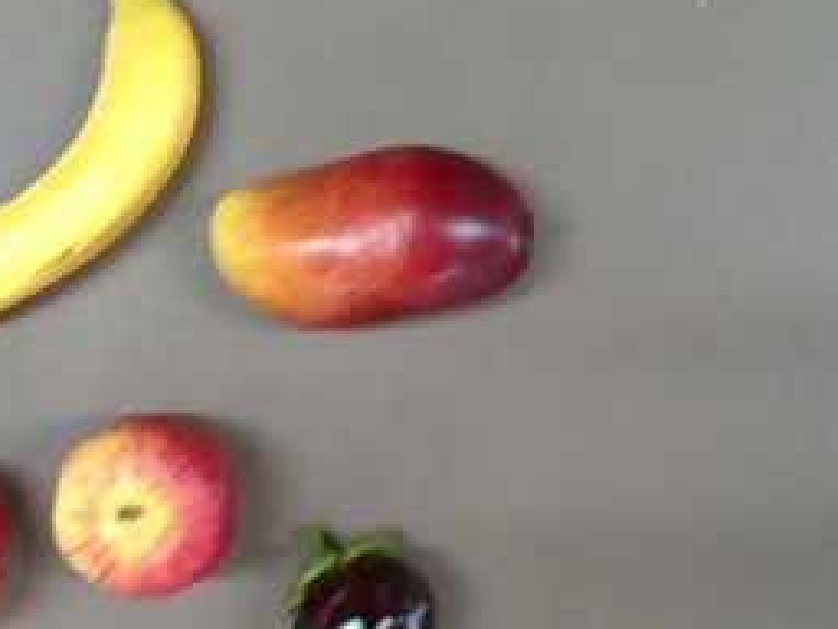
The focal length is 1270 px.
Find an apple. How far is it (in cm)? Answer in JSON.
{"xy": [145, 502], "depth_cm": 47.7}
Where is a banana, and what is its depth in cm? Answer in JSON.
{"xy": [37, 191], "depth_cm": 49.5}
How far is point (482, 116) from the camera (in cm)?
51.0
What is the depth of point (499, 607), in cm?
54.2
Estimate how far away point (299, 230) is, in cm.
47.0
